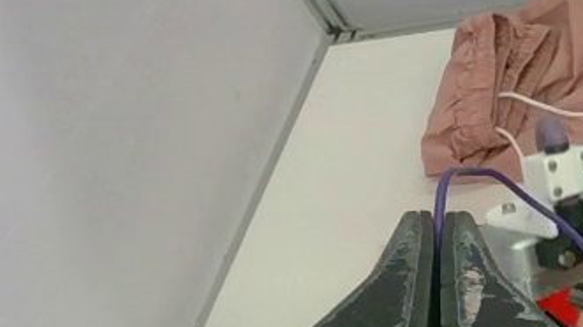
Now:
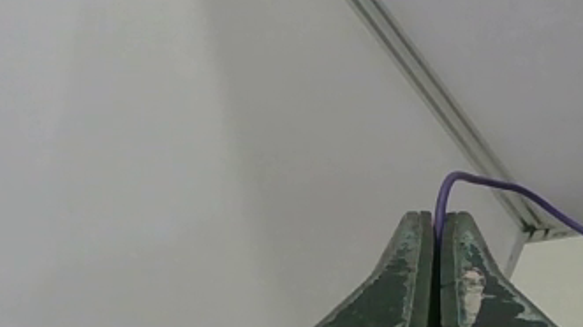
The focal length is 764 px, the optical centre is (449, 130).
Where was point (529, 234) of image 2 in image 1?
[334, 37]
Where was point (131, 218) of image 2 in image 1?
out of view
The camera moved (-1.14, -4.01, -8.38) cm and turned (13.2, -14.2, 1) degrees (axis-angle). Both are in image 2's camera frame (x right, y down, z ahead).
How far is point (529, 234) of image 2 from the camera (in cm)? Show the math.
Same point in image 1: (334, 37)
Lens distortion: small
Without the rotation = (334, 37) rotated by (-13.2, 14.2, -1) degrees = (525, 215)
Parallax in y = 215 - 234 = -19 px
Pixels from centre = 215 - 130 = 85 px
Depth = (focal length · move down - pixels from centre · move ahead) / parallax = (764 · (-4.01) - 85 · (-8.38)) / (-19) = (-3063.64 - (-712.3)) / (-19) = -2351.34 / (-19) = 123.8 cm
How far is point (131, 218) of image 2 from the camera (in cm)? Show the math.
Same point in image 1: out of view, so can't triangulate
Estimated depth ≈ 76.3 cm
